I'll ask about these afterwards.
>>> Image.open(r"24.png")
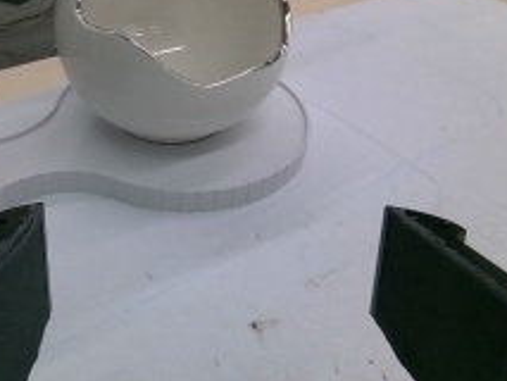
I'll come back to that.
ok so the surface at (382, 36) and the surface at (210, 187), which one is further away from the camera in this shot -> The surface at (382, 36) is further away.
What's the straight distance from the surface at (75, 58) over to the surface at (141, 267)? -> Close to 119 mm.
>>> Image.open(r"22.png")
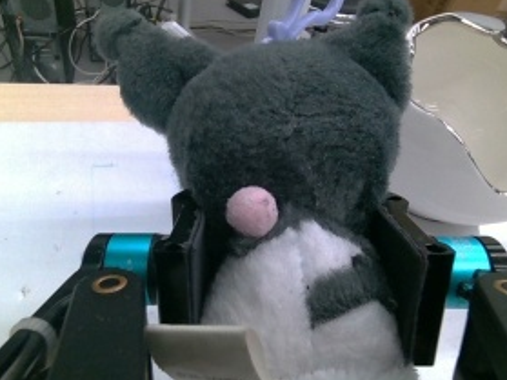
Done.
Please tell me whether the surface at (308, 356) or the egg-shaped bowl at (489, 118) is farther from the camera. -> Farther: the egg-shaped bowl at (489, 118)
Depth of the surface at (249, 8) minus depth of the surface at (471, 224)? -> About 1796 mm further away.
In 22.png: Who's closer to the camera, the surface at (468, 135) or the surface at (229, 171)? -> The nearer one is the surface at (229, 171).
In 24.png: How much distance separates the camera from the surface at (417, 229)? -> Depth: 98 mm.
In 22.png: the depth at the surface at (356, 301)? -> 72 mm, roughly.
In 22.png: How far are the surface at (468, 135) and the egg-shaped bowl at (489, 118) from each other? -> I'd say 17 mm.
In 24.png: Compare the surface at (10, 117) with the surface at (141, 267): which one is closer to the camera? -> The surface at (141, 267), I think.
